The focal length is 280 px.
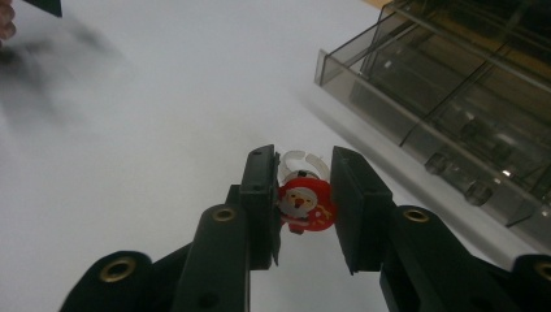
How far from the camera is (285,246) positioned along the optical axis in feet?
0.709

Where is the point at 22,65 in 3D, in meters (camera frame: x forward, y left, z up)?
(0.313, 0.281, 0.102)

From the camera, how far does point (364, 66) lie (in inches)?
10.24

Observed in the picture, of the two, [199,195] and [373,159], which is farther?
[373,159]

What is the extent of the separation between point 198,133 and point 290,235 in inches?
5.14

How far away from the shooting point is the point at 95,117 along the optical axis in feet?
0.910

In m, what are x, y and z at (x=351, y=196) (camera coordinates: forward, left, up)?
(0.079, -0.022, -0.011)

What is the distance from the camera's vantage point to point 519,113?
18.7 centimetres

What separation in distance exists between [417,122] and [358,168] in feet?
0.323

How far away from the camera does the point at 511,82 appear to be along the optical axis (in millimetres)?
181

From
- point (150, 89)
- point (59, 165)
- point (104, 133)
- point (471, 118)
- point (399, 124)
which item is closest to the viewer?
point (399, 124)

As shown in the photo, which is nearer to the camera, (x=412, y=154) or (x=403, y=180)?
(x=412, y=154)

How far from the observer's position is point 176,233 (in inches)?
8.62

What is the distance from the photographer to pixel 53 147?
10.14 inches

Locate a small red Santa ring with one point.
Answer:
(306, 203)

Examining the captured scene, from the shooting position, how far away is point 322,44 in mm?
350

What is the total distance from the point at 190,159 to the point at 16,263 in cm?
14.4

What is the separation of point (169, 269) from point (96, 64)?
338mm
